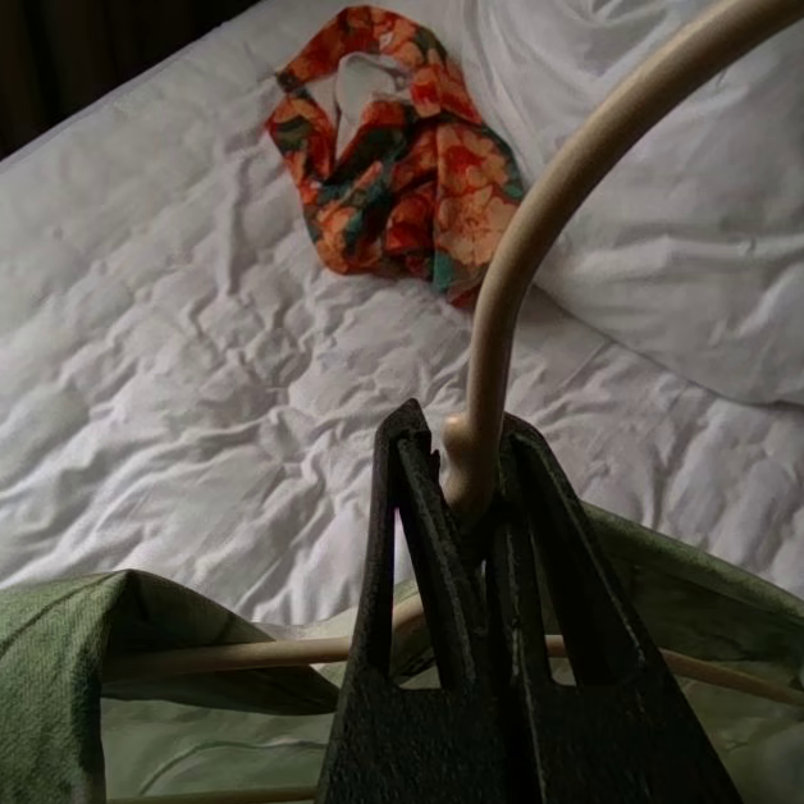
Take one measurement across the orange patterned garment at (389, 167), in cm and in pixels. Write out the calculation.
True span ≈ 22.5 cm
Opposite edges: (306, 220), (477, 113)
Apparent span = √((477 − 306)² + (220 − 113)²) = 202 px
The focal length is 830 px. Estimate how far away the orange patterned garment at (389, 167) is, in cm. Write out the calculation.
Depth = focal length × true span ÷ apparent span = 830 × 22.5 ÷ 202 = 92.5 cm
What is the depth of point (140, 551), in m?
0.719
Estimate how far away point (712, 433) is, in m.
0.853
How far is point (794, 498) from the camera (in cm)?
82.0
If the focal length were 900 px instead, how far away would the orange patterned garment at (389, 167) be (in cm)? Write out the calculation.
Depth = focal length × true span ÷ apparent span = 900 × 22.5 ÷ 202 = 100.2 cm
